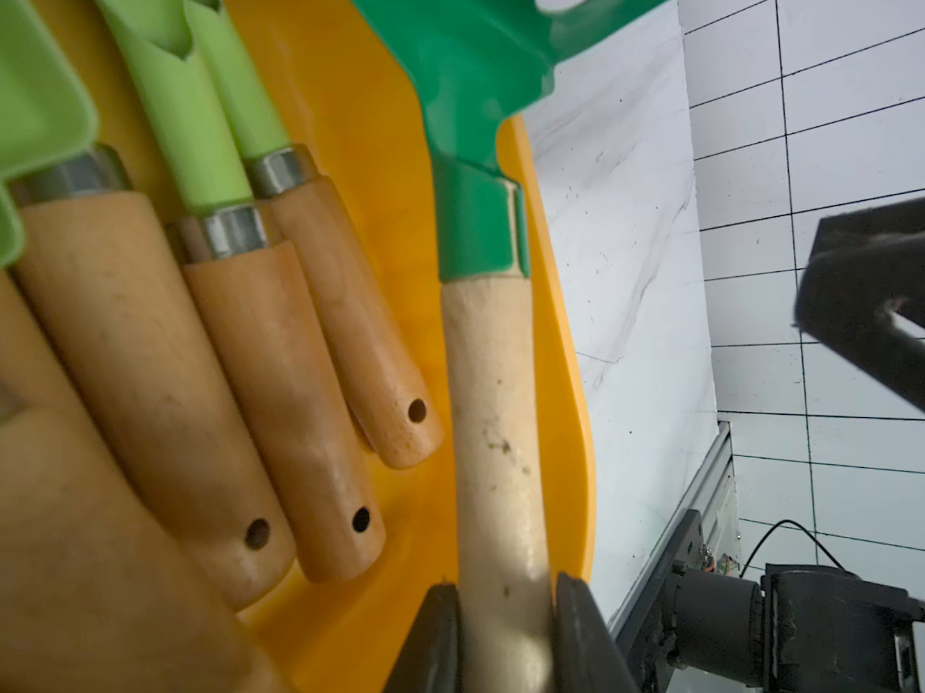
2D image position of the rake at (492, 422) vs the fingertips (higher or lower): Higher.
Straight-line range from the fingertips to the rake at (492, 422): 43 mm.
